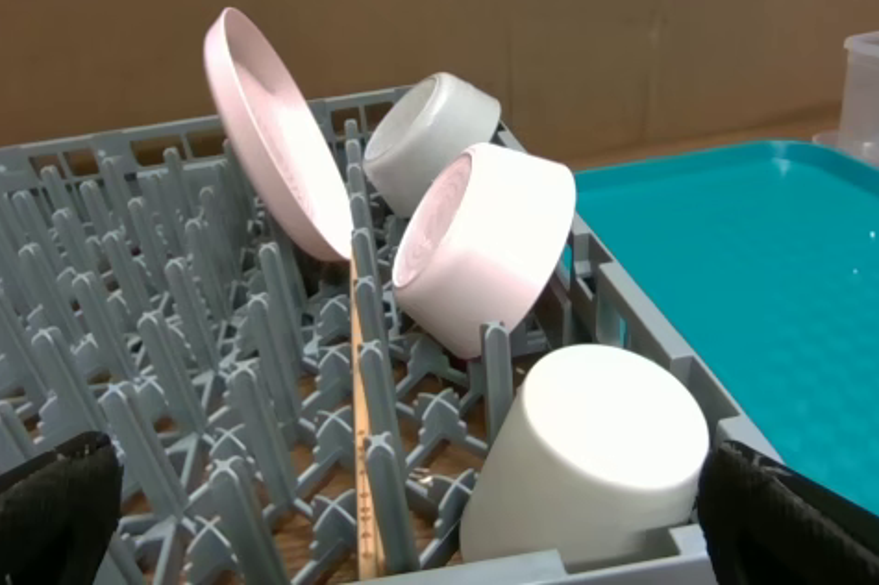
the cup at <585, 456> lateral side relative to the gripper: Right.
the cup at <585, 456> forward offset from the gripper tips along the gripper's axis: 5.3 centimetres.
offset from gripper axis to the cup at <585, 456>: Right 4.9 centimetres / down 5.1 centimetres.
